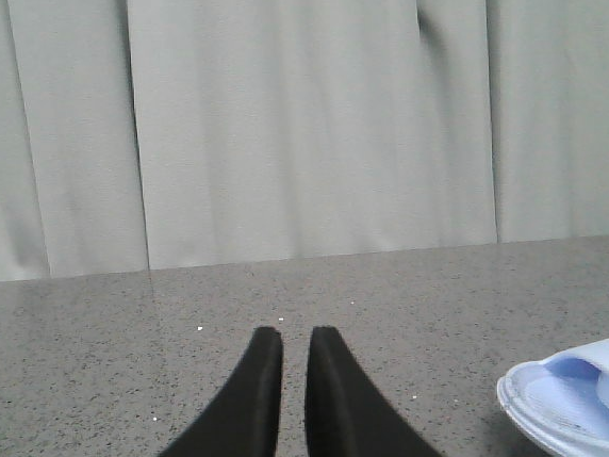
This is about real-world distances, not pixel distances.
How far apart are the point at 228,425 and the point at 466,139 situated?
0.610 meters

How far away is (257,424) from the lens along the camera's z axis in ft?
0.249

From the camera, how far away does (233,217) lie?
633 mm

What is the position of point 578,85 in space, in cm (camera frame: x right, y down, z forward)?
(33.5, -17.5, 64.9)

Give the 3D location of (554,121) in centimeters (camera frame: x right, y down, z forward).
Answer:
(30.1, -12.9, 64.0)

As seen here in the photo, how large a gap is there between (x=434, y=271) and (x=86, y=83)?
1.420 feet

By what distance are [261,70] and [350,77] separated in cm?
10.3

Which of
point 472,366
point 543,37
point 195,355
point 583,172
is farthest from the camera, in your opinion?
point 583,172

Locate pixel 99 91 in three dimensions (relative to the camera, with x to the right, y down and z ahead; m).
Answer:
(-0.228, -0.153, 0.579)

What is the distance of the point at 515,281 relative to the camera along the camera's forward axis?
0.529m

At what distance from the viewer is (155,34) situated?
558 mm

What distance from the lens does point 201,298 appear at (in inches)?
21.08

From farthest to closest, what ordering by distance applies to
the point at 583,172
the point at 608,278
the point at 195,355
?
the point at 583,172 > the point at 608,278 > the point at 195,355

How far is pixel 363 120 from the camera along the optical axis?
615 mm

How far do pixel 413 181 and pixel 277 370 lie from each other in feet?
1.886

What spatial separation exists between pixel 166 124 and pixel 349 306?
295mm

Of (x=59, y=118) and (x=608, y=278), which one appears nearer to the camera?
(x=608, y=278)

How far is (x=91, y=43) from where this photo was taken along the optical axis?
0.562 metres

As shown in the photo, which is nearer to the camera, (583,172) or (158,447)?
(158,447)

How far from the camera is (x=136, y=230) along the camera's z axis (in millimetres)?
628

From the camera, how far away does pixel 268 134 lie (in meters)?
0.615

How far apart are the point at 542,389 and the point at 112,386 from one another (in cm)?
28.2

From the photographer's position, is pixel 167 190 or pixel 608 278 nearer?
pixel 608 278
